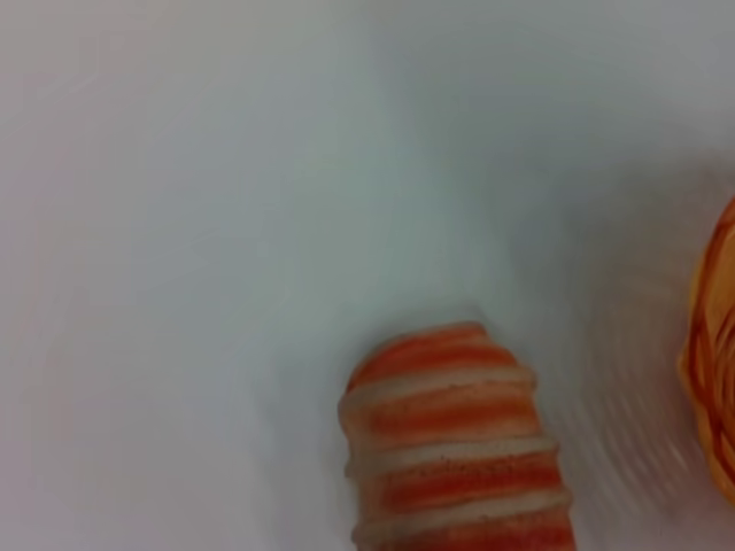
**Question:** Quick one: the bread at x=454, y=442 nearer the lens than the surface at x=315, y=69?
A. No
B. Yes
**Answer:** B

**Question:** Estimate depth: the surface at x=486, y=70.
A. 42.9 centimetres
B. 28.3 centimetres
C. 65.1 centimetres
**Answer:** B

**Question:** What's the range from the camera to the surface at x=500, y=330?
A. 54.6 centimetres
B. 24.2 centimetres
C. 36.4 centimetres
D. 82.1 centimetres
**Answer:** B

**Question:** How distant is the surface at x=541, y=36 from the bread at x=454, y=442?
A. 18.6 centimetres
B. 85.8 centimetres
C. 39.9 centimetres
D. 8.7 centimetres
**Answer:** A

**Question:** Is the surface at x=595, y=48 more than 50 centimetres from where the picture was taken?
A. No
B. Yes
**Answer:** A

